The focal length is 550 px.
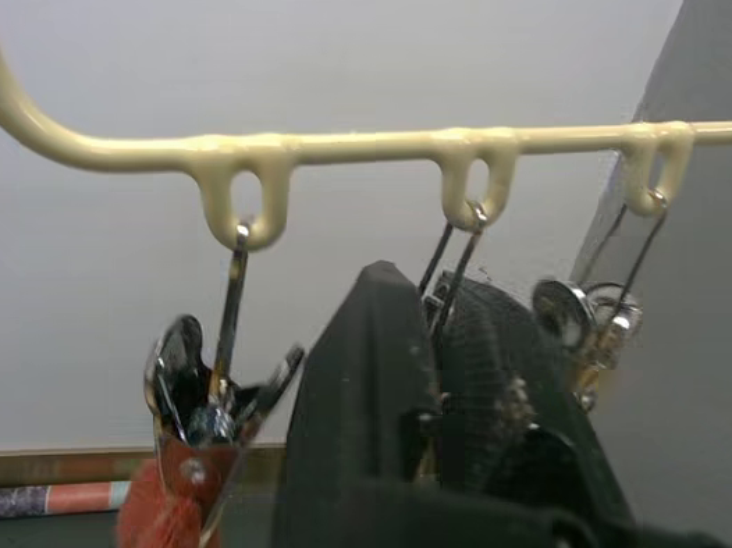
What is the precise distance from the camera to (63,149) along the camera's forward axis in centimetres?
10.3

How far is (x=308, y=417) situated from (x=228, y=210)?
0.05m

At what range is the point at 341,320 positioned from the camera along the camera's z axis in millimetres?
81

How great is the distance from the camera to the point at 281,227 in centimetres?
11.6

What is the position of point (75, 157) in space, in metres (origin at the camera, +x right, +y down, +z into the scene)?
(-0.055, -0.022, 0.104)

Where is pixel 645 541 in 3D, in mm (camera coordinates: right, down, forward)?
(25, 24, 50)

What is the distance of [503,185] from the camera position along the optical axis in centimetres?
11.4

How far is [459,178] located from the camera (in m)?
0.11

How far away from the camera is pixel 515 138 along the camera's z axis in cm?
11.2

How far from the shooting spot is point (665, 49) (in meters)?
0.83

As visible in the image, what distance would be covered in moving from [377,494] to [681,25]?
0.97 metres

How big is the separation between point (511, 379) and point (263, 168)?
6.0cm

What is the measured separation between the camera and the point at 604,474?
6.4 centimetres

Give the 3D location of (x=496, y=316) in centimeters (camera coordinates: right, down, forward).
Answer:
(1.9, 0.6, 8.1)

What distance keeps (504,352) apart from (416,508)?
0.098 ft

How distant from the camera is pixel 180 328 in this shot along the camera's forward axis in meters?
0.11
